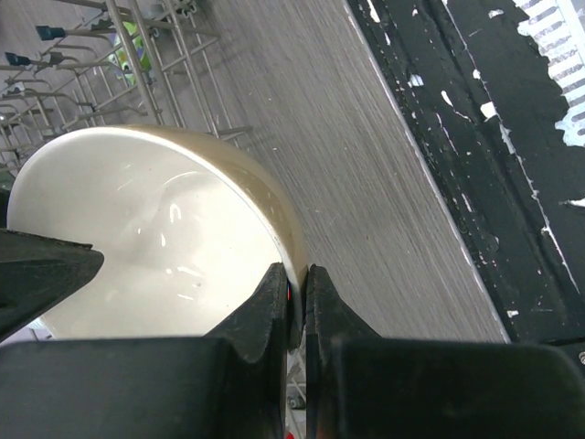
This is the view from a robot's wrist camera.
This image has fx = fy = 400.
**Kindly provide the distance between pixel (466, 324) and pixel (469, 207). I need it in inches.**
4.6

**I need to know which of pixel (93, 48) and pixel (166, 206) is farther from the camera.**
pixel (93, 48)

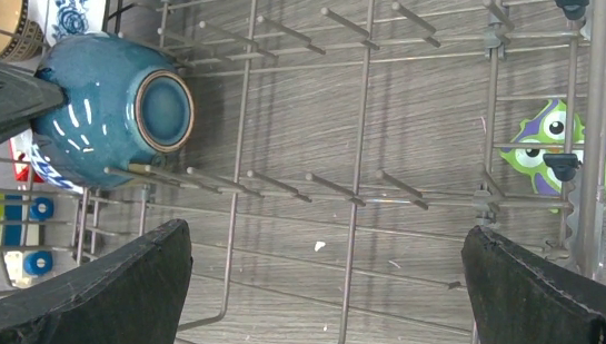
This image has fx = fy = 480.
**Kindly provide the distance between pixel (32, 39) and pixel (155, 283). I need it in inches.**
22.2

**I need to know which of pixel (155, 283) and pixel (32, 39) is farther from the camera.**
pixel (32, 39)

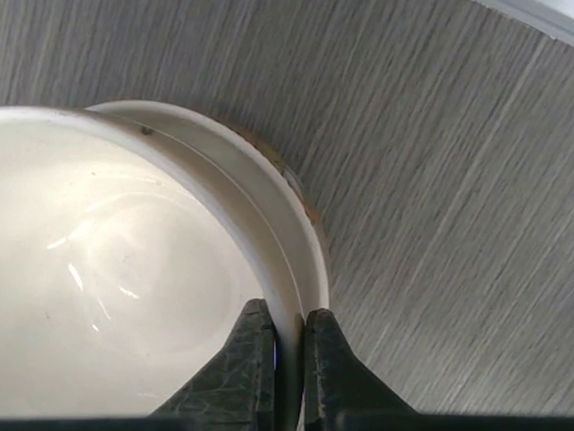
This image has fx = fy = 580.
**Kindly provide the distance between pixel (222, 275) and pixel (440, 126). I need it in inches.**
3.8

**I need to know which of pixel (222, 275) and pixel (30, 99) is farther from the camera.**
pixel (30, 99)

